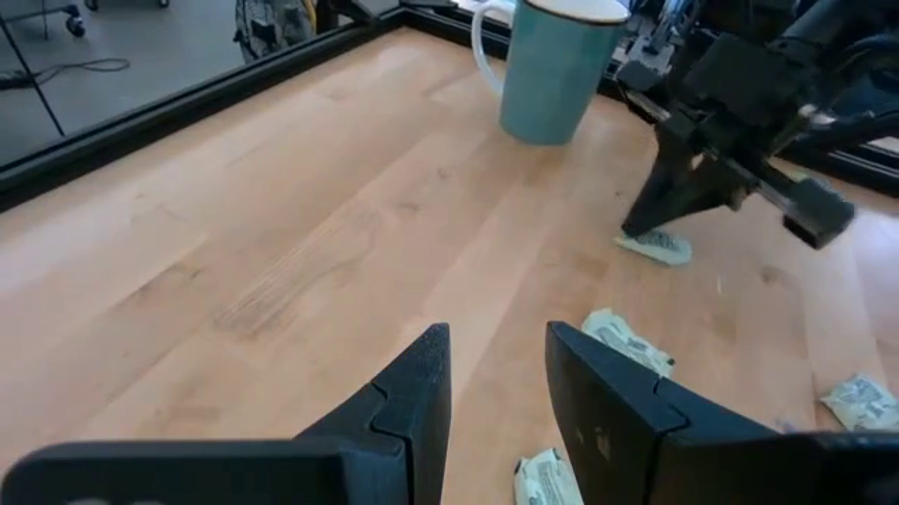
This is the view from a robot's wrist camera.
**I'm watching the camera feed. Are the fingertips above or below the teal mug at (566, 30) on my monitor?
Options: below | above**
below

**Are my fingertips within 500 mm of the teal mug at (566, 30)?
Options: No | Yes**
Yes

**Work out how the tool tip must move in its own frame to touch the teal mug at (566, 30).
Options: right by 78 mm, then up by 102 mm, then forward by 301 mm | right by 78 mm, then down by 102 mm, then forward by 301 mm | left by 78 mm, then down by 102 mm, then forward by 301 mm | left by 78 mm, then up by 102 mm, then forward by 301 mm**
right by 78 mm, then up by 102 mm, then forward by 301 mm

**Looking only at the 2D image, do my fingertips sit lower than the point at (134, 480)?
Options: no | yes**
no

